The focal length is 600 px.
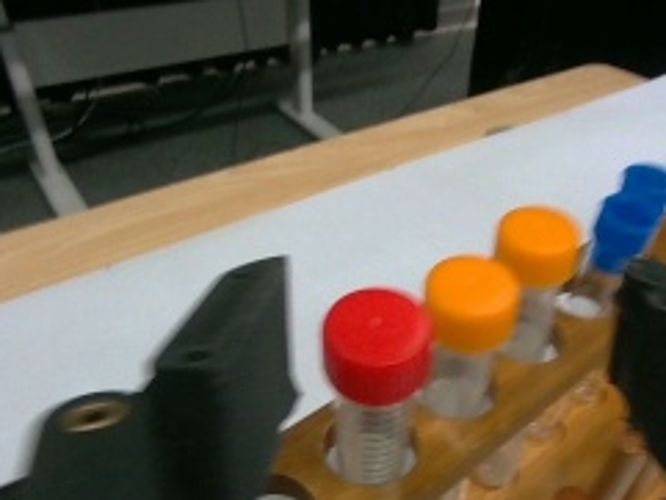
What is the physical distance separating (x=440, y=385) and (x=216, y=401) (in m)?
0.082

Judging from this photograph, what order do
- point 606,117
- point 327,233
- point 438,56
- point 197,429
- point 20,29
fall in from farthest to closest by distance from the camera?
point 438,56 → point 20,29 → point 606,117 → point 327,233 → point 197,429

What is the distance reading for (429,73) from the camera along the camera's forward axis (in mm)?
2324

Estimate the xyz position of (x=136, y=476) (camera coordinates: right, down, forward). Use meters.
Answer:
(-0.018, 0.022, 0.058)

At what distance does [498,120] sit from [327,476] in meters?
0.477

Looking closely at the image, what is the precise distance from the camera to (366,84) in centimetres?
222.7

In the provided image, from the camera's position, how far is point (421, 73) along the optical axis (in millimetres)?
2324

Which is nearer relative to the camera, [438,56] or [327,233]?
[327,233]

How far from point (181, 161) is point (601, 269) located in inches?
65.51

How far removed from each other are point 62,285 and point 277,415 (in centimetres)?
27.0

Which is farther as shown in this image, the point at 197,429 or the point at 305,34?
the point at 305,34

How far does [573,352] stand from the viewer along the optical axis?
16.6 cm

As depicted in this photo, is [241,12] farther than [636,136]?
Yes

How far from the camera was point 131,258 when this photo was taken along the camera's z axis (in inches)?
13.62

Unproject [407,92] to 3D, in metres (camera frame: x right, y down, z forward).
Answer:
(0.272, -0.563, 2.167)

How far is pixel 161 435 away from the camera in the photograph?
0.238ft

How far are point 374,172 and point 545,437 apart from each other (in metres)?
0.282

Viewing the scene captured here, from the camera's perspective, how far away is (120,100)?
6.739 feet

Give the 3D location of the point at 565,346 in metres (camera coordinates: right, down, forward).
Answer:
(0.068, 0.028, 0.168)

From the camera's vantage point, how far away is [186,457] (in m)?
0.073

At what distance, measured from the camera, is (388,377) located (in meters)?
0.108

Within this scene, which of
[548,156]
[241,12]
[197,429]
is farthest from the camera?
[241,12]

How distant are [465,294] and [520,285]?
27 mm
